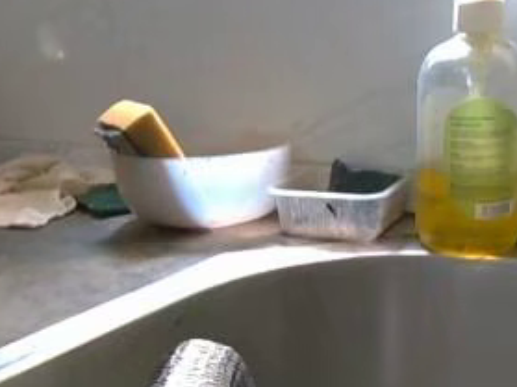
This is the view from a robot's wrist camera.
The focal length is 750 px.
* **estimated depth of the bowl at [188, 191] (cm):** 49.4
